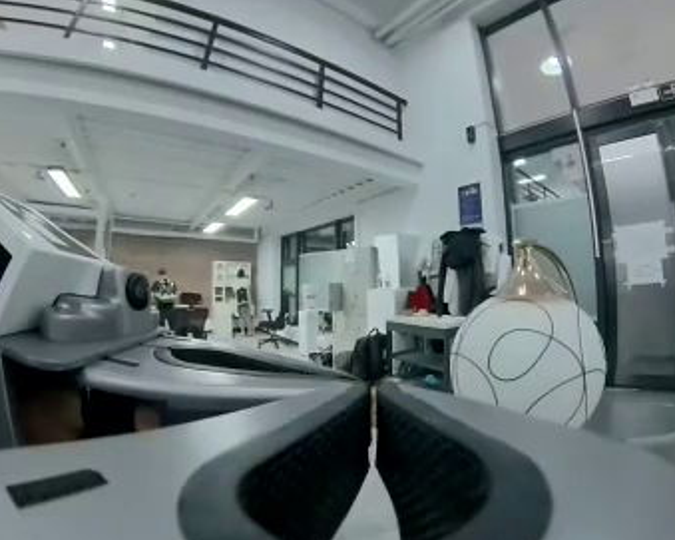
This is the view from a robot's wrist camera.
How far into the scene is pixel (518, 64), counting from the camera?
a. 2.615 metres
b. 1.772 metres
a. 2.615 metres
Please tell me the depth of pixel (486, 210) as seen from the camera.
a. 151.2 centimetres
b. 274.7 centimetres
b. 274.7 centimetres
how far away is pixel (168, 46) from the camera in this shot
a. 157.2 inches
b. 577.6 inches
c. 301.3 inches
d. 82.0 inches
d. 82.0 inches
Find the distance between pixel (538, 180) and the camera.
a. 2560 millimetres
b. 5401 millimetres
a. 2560 millimetres
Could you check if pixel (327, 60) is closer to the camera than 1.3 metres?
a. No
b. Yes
a. No
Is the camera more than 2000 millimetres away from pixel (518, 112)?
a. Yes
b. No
a. Yes
